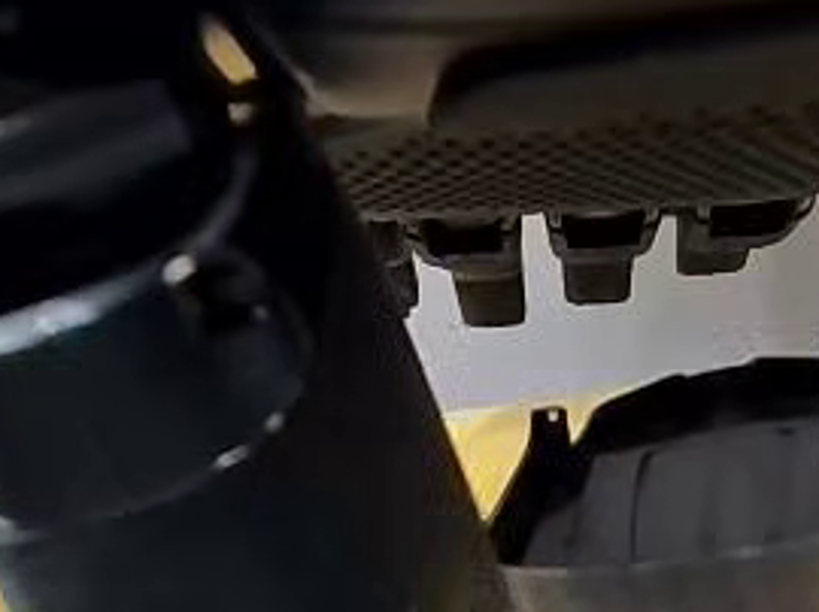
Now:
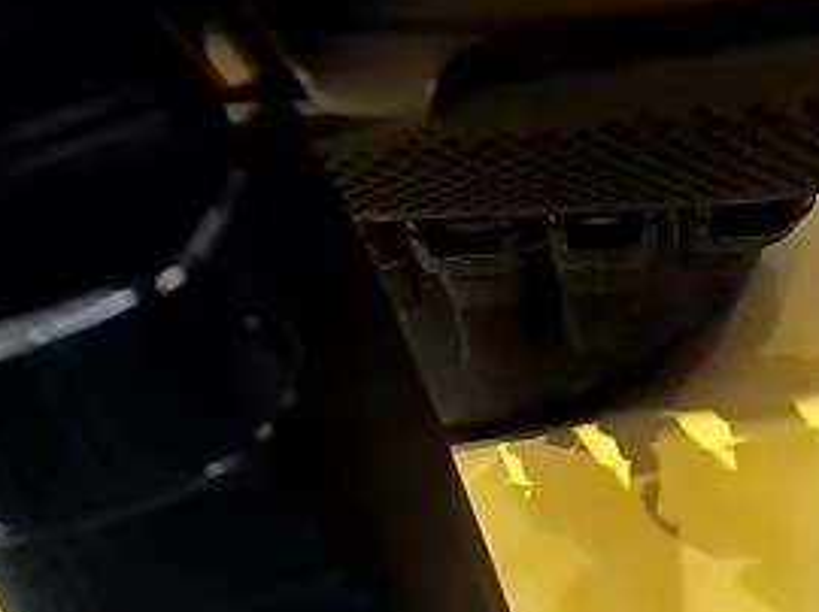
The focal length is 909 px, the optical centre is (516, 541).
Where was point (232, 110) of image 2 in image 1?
on the gripper
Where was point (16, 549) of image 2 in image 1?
on the gripper
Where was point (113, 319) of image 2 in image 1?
on the gripper
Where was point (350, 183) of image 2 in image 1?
on the gripper
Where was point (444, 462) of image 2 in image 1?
on the gripper
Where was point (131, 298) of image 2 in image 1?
on the gripper
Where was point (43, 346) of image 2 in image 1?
on the gripper
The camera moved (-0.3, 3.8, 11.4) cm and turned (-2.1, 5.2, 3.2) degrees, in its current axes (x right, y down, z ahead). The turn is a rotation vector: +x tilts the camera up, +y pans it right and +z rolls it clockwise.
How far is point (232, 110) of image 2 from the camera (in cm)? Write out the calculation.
In image 1: it moves with the camera, so can't triangulate
Depth by eye ~ 5.6 cm
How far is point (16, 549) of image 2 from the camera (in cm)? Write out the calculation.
In image 1: it moves with the camera, so can't triangulate
Depth by eye ~ 5.7 cm
